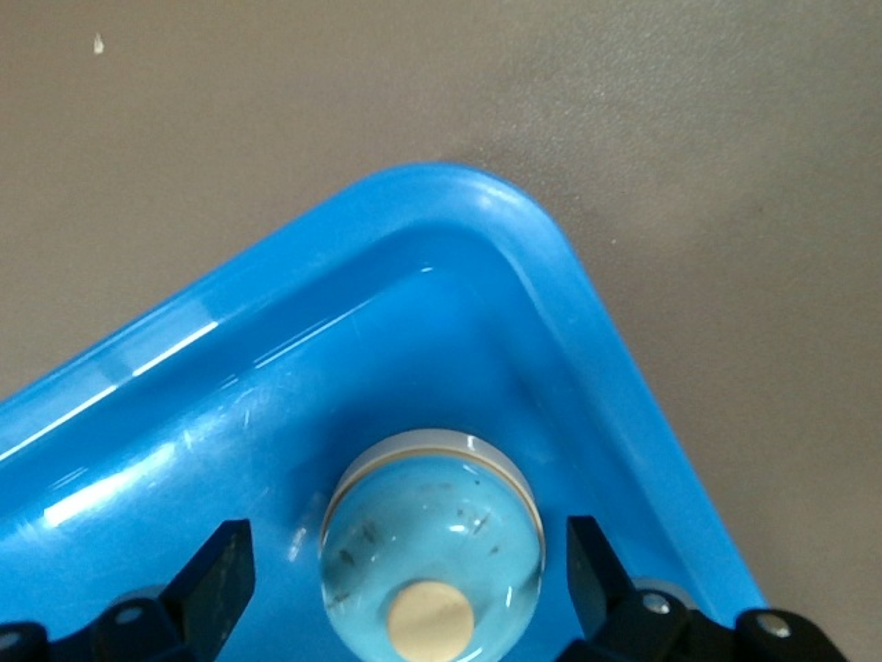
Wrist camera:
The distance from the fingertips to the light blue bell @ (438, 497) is four centimetres.
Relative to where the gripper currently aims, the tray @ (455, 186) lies one centimetre to the right and ten centimetres up.
